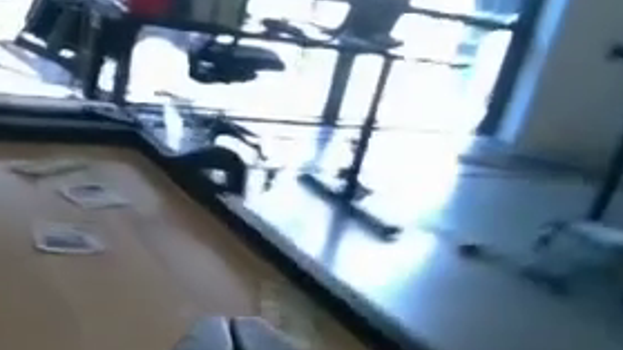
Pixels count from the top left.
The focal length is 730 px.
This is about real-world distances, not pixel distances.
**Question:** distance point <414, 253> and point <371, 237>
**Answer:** Best guess: 16 cm.

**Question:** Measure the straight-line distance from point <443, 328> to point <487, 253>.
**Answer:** I'd say 79 cm.

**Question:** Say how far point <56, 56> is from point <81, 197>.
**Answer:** roughly 183 cm

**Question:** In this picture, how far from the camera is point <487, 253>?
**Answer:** The depth is 291 cm.

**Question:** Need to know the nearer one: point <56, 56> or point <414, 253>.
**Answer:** Point <56, 56>.

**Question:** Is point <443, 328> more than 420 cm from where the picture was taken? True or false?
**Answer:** False.

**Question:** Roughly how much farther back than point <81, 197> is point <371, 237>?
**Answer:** by 210 cm

